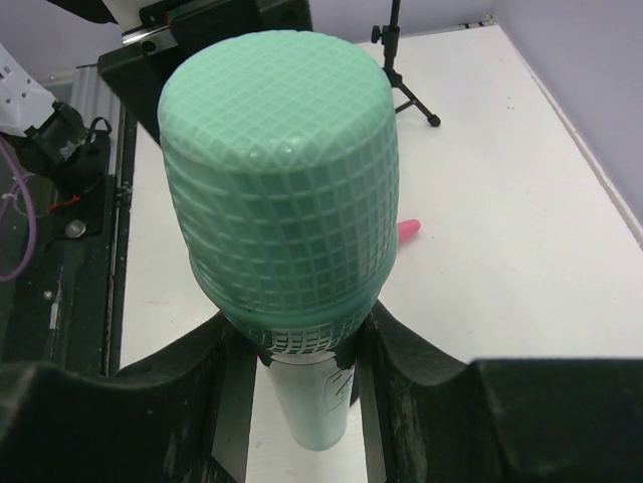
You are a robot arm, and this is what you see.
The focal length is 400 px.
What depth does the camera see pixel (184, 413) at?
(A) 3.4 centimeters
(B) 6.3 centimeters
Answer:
B
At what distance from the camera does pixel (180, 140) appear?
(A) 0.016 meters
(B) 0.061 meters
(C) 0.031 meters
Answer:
B
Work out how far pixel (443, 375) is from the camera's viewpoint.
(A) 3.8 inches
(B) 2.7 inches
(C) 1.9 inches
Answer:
B
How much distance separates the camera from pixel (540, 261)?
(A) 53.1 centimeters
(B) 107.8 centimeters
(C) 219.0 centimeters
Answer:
A
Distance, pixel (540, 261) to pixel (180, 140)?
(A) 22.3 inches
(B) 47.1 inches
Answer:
A
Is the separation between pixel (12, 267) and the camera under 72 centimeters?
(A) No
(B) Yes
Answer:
B
